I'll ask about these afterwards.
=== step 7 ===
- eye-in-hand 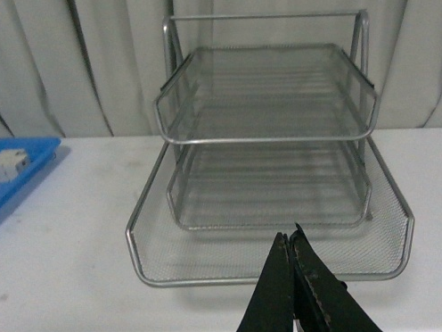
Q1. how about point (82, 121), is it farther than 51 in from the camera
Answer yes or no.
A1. No.

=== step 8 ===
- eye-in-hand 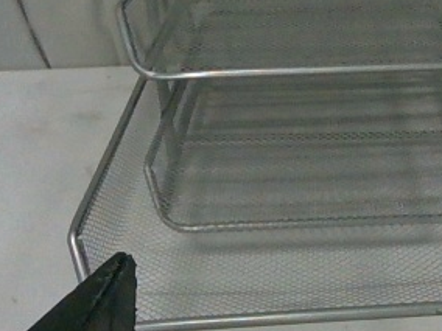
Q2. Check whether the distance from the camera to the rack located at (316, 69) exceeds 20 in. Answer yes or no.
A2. No.

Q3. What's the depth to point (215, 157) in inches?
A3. 22.9

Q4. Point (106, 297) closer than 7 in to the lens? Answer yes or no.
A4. Yes.

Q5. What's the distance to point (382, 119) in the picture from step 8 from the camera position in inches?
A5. 23.8

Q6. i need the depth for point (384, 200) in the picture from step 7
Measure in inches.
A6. 14.7

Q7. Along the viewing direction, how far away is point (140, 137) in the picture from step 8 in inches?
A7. 18.3

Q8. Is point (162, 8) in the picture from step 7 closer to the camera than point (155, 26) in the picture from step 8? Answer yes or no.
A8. No.

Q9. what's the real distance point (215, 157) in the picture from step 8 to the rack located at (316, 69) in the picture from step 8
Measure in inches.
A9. 8.3

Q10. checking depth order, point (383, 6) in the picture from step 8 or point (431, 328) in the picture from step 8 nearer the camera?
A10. point (431, 328) in the picture from step 8

